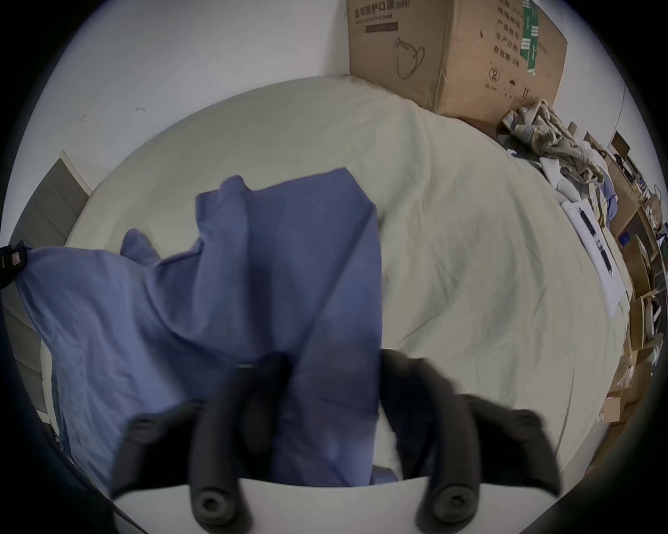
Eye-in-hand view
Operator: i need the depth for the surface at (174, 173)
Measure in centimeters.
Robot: 22.7 centimeters
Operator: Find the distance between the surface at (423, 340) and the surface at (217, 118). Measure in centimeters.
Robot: 59.9 centimeters
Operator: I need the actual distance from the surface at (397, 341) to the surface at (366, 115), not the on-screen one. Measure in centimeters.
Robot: 33.5 centimeters
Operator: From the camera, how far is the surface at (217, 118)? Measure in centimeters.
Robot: 34.9 centimeters
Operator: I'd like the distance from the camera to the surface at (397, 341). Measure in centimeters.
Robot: 10.9 centimeters
